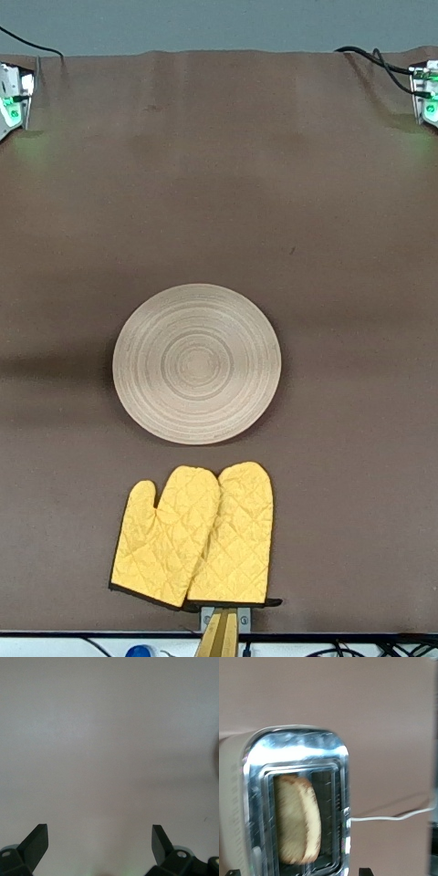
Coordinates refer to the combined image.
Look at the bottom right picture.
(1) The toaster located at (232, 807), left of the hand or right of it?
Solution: Left, I think.
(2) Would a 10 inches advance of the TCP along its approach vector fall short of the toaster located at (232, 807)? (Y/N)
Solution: N
